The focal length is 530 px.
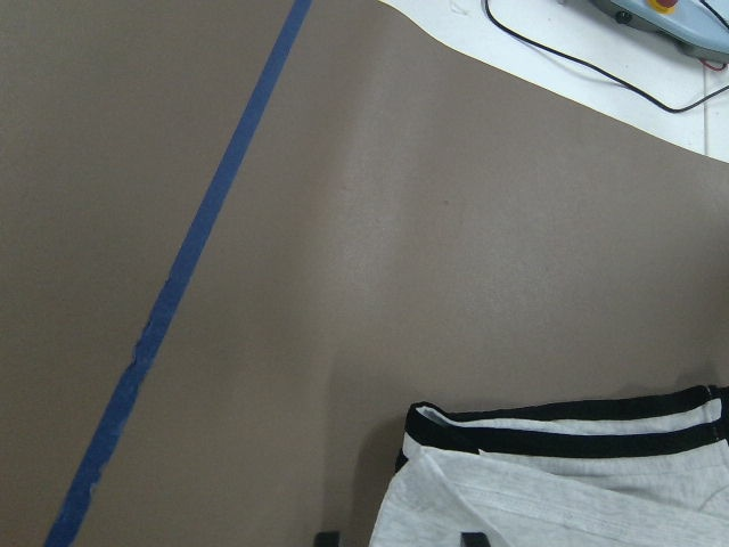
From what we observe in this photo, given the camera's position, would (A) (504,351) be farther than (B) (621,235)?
No

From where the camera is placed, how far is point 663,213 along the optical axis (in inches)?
13.84

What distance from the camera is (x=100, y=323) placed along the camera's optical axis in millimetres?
238

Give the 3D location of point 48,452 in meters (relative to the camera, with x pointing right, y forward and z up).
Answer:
(-0.130, 0.216, -0.072)

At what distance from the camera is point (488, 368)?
0.917 feet

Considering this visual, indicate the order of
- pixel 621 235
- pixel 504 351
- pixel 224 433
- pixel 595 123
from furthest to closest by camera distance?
pixel 595 123 → pixel 621 235 → pixel 504 351 → pixel 224 433

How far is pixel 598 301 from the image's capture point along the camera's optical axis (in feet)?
1.028

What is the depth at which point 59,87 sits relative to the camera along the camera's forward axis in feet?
0.894

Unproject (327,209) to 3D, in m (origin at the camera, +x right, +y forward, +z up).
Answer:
(-0.020, 0.288, 0.037)

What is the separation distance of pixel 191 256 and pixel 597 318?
0.748ft

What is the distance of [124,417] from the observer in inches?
8.97

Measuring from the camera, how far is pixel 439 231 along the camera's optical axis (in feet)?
0.989

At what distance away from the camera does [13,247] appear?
0.787ft

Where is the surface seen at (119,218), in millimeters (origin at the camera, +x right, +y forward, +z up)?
(-119, 257, 28)

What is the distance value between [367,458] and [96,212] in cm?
17.5

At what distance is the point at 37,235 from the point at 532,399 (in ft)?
0.843

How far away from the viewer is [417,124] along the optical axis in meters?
0.324

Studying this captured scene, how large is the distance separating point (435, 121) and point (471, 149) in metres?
0.028

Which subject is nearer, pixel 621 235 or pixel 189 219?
pixel 189 219

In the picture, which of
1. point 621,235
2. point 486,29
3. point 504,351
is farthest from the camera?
point 486,29

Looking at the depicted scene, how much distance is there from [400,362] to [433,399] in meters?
0.024

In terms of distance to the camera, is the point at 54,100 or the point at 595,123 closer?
the point at 54,100

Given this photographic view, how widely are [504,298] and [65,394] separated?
0.221 meters
